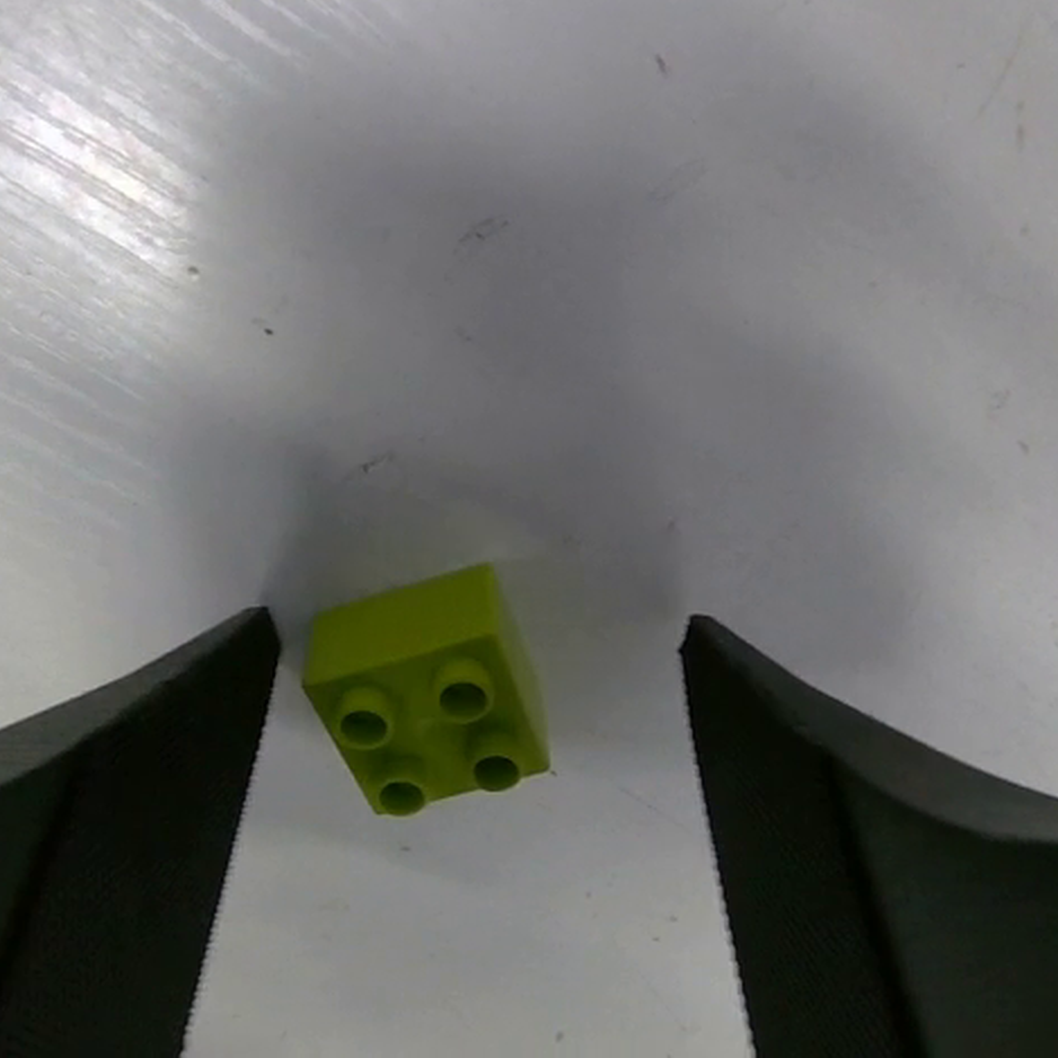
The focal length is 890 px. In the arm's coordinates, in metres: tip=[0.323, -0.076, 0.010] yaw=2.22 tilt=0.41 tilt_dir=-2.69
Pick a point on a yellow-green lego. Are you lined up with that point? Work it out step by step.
Yellow-green lego: pixel (427, 684)
Going straight down, the gripper lands at: (473, 627)
Error right in the picture: about -0.008 m
Error up in the picture: about -0.001 m
Picture right, in the arm's axes = (cos(yaw), sin(yaw)) = (cos(2.22), sin(2.22)) = (-0.605, 0.797)
Picture up, in the arm's axes = (-sin(yaw), cos(yaw)) = (-0.797, -0.605)
Move = error right * picture right + error up * picture up = -0.008 * (-0.605, 0.797) + (-0.001) * (-0.797, -0.605) = (0.006, -0.006) m
Goal = tip + move = (0.323, -0.076) + (0.006, -0.006) = (0.329, -0.082) m
Distance to move = sqrt(0.006^2 + (-0.006)^2) = 0.008 m
Lined up (within 0.02 m)? 0.008 < 0.02, so yes
